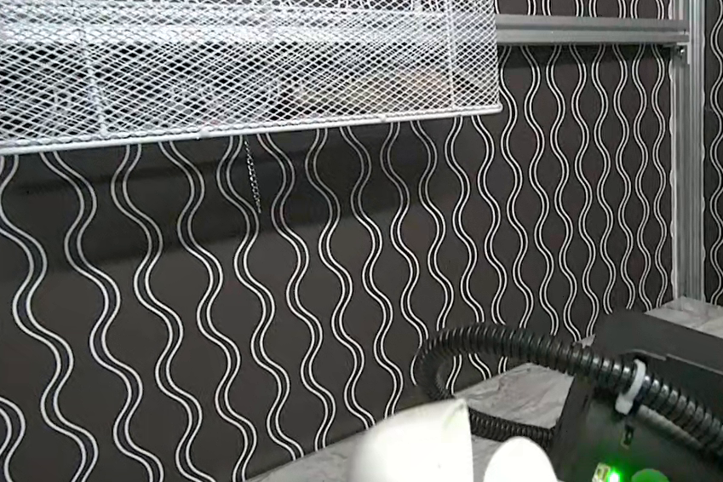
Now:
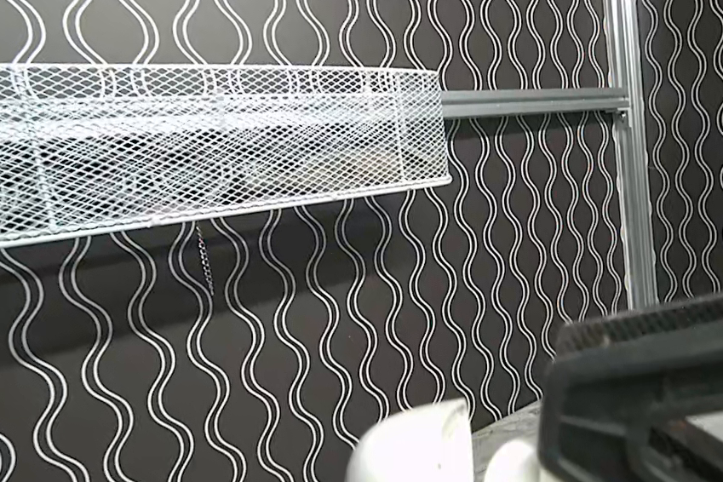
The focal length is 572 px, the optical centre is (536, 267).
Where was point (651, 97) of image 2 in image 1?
[713, 32]
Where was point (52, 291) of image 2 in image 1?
[104, 200]
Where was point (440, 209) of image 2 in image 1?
[487, 140]
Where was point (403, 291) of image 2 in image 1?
[446, 223]
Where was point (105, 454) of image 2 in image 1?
[156, 363]
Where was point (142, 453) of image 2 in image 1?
[191, 365]
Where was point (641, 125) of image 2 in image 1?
[700, 62]
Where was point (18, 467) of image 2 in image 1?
[75, 369]
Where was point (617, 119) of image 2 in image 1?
[675, 55]
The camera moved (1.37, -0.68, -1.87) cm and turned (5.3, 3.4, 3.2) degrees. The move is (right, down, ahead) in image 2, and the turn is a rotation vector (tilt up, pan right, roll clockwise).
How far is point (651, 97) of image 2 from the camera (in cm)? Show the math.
Same point in image 1: (713, 32)
Lens distortion: small, but non-square pixels can throw off triangulation
Depth by eye ≈ 93.9 cm
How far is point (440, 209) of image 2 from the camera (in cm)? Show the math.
Same point in image 1: (487, 140)
Lens distortion: small, but non-square pixels can throw off triangulation
Depth by eye ≈ 74.8 cm
